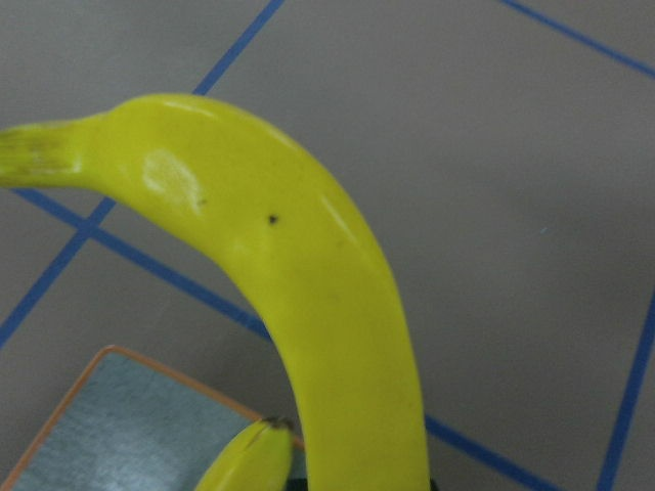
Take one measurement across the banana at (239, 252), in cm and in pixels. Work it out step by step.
Real span ≈ 14.9 cm
Endpoints: (99, 114), (425, 435)
Apparent span = √((425 - 99)² + (435 - 114)²) = 458 px
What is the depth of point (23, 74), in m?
0.38
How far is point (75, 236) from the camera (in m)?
0.34
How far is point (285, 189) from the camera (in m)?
0.14
